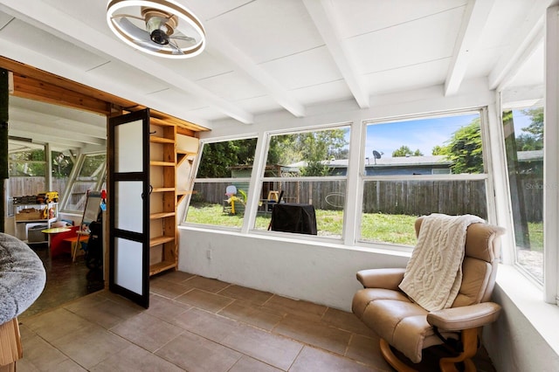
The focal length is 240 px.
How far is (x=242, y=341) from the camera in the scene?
6.64 feet

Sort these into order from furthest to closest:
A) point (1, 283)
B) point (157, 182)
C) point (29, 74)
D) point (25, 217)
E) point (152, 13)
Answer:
point (25, 217) → point (157, 182) → point (29, 74) → point (152, 13) → point (1, 283)

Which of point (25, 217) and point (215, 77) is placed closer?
point (215, 77)

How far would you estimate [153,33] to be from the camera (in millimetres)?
1316

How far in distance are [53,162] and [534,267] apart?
8.15 metres

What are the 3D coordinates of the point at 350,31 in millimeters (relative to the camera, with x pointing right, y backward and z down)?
(490, -1671, -1061)

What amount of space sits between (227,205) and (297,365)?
7.84 ft

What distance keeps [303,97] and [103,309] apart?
314cm

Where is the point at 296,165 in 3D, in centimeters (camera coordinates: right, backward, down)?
(23, -328, -28)

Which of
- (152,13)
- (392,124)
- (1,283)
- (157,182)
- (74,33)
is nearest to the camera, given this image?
(1,283)

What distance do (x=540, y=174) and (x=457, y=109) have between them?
1090 millimetres

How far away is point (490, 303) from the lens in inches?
61.1

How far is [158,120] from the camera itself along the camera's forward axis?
10.9 ft

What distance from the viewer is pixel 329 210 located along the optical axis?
9.75 ft

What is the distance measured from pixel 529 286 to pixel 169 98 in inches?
147

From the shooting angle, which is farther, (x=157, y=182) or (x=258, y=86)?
(x=157, y=182)

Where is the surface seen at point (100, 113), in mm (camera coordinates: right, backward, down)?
(-2123, -2885, -867)

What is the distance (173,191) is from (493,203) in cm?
384

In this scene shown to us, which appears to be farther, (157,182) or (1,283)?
(157,182)

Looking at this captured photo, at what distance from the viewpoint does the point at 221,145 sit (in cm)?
399

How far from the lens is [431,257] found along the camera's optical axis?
1945 millimetres

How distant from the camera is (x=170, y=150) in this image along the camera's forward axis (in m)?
3.60

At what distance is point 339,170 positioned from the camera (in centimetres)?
297
